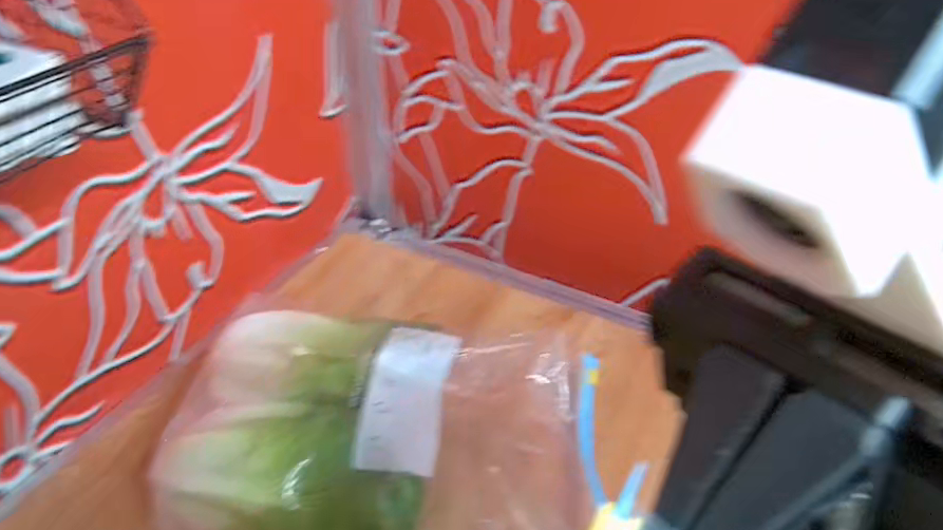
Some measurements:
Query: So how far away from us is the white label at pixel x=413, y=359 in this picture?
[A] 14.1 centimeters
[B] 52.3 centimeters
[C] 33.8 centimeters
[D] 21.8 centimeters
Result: [B] 52.3 centimeters
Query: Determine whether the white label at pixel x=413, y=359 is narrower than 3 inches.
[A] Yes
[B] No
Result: [A] Yes
